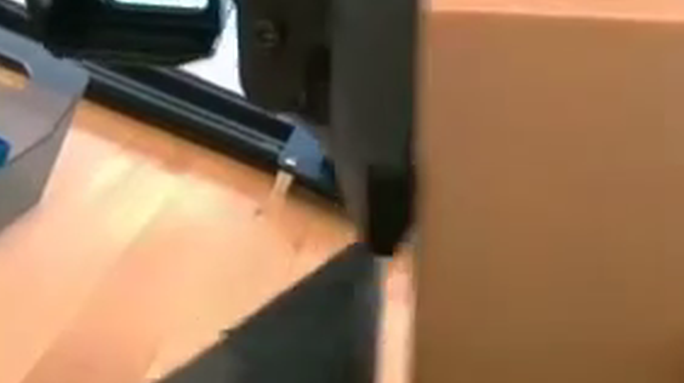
1. How far into the scene is the long pale tan block at column 578, row 258, counting from the camera? Use a full sentence.
The long pale tan block at column 578, row 258 is at a depth of 8.3 cm.
2. Are the camera and pixel column 40, row 289 less than 70 cm apart? Yes or no?
yes
3. Pixel column 539, row 52 vs pixel column 258, row 287: is the first one nearer the camera? Yes or no?
yes
4. Who is nearer to the camera, pixel column 226, row 132 or pixel column 578, row 328? Use a full sentence.
Between pixel column 226, row 132 and pixel column 578, row 328, the lens is nearest to pixel column 578, row 328.
5. How far from the camera would you say pixel column 469, row 204 is? Use a full sentence.
The depth at pixel column 469, row 204 is 8.4 cm.
6. Along the viewing direction, how far away is pixel column 515, row 214? Use a full sentence.
The distance between the lens and pixel column 515, row 214 is 8.3 cm.
